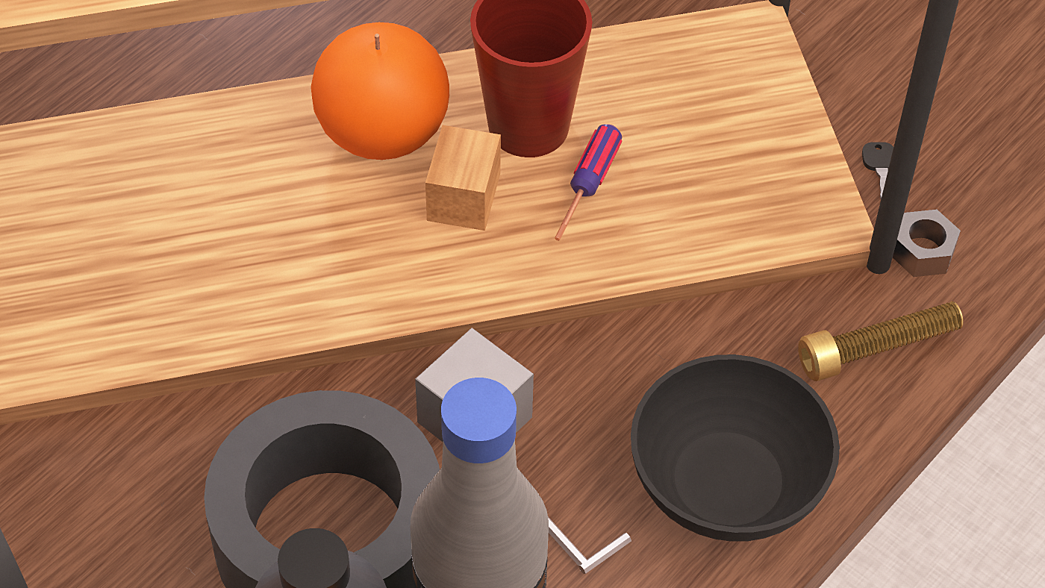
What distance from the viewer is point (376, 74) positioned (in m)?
1.151

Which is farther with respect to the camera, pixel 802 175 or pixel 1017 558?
pixel 1017 558

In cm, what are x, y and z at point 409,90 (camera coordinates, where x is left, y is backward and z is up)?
(6.1, -115.4, 10.9)

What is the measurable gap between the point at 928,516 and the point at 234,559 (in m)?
1.132

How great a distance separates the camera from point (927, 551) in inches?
78.72

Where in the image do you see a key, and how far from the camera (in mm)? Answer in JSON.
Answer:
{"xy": [878, 160], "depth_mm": 1223}

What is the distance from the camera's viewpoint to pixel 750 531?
1.039 metres

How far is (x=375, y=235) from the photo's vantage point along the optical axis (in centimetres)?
117.3

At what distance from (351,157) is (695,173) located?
19.3 centimetres

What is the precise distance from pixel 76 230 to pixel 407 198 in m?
0.182

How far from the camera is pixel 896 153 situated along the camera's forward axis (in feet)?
3.608

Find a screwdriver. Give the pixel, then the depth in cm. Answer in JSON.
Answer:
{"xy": [593, 167], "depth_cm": 118.3}

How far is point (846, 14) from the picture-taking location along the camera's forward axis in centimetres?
129.3

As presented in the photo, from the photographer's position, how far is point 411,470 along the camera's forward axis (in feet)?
3.437

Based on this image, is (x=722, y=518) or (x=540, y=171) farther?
(x=540, y=171)

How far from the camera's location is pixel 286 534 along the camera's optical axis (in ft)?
3.545

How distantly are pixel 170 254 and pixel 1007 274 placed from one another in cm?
45.8

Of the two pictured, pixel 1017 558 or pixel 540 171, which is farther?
pixel 1017 558

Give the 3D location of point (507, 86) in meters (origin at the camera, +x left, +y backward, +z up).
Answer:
(0.008, -1.150, 0.111)
